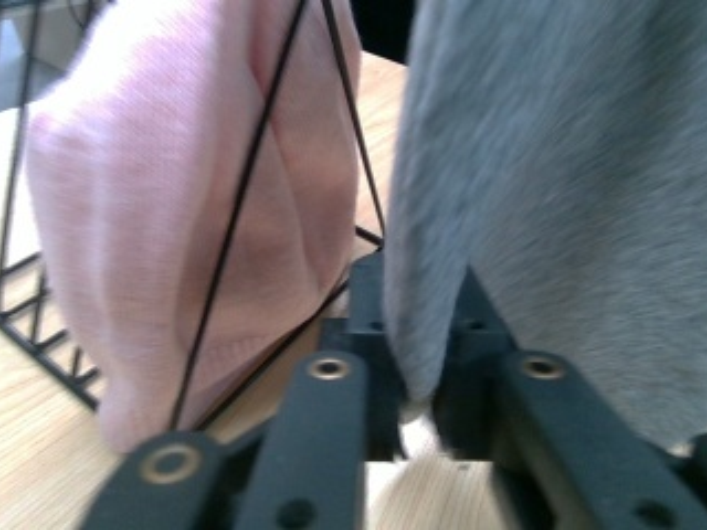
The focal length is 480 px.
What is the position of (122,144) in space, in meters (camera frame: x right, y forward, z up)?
(-0.058, 0.121, 0.031)

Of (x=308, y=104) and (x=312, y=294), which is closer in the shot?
(x=308, y=104)

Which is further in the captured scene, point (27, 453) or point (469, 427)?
point (27, 453)

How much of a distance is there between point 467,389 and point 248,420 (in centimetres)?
17.8

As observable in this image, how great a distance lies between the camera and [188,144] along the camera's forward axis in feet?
0.408

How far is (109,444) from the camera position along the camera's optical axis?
0.694ft

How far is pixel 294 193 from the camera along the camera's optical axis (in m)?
0.206

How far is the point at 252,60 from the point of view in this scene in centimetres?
14.6

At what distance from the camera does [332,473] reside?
0.165ft

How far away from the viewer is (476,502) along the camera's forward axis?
216 millimetres

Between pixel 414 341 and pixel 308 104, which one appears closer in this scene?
pixel 414 341

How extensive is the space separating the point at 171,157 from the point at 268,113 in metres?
0.046

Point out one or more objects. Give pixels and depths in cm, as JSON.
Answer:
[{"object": "pale pink knitted cloth", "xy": [186, 221], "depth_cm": 13.6}]

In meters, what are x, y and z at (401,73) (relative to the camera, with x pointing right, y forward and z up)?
(0.054, 0.543, 0.217)

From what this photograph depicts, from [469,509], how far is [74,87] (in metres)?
0.218

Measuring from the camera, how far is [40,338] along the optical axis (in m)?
0.247

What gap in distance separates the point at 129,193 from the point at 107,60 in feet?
0.108

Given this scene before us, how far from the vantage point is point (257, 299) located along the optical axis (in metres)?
0.205
